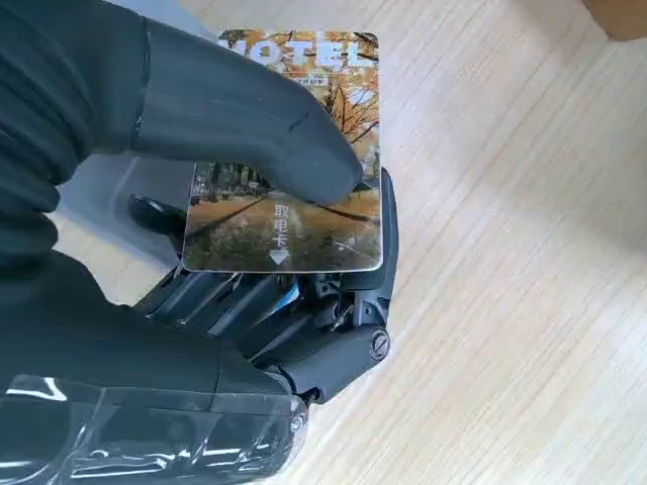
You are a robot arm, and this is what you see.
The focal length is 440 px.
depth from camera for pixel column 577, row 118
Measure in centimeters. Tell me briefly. Roughly 24.0 cm.
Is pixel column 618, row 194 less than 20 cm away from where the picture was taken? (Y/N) N
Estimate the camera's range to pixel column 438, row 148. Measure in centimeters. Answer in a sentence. It's roughly 22.3 cm from the lens.
